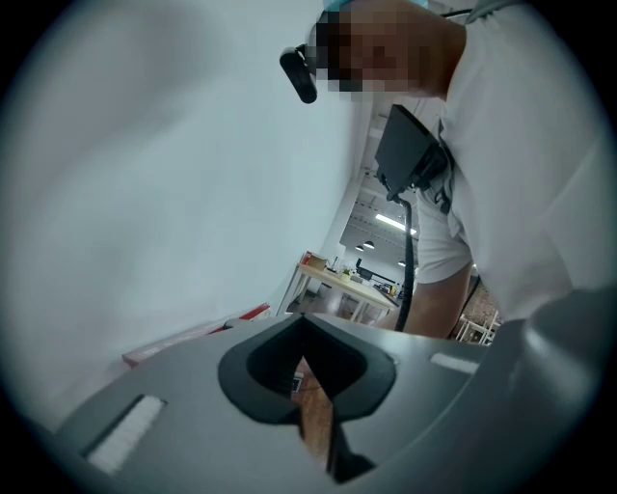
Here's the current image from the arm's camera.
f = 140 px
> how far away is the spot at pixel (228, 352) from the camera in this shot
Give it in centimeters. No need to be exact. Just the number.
5
